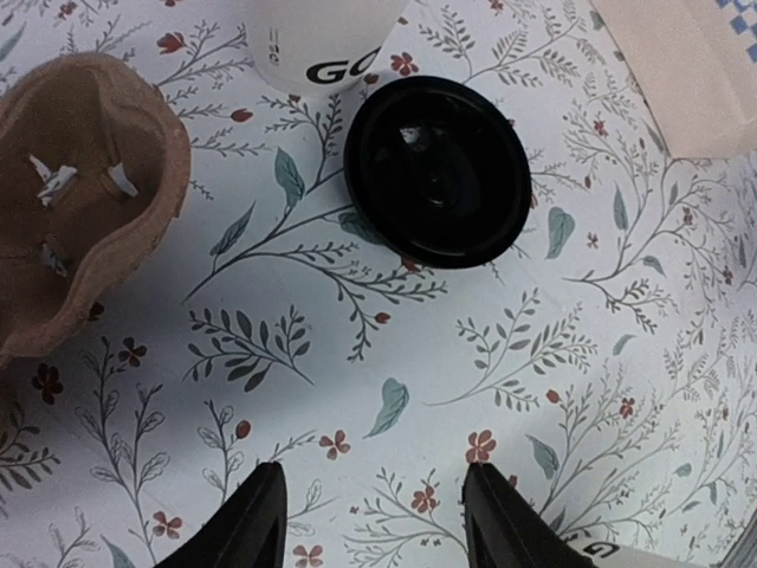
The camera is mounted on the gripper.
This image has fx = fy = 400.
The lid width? Edge to edge, the lid spans 8.8 centimeters.
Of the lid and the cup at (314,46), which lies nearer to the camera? Between the lid and the cup at (314,46), the one closer to the camera is the cup.
